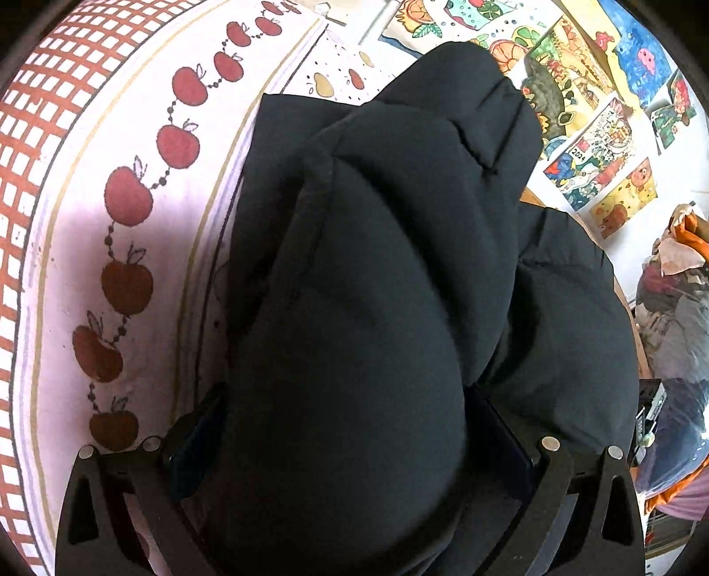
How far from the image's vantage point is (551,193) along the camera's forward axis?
0.576 m

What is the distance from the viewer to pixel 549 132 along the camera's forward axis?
418mm

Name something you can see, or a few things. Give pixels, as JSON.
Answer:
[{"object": "black coat", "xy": [377, 275]}]

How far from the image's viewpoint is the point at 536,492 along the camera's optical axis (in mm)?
44

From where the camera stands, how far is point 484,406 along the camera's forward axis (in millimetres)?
88

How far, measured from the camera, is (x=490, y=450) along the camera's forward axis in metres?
0.078

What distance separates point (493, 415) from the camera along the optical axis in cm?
8.1

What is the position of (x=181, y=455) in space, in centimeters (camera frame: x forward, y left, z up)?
(6.0, 4.9, -4.3)

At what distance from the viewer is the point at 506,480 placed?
64mm

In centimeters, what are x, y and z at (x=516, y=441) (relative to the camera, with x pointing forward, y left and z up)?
(6.5, -5.1, -4.1)

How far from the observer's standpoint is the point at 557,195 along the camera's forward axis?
578 millimetres
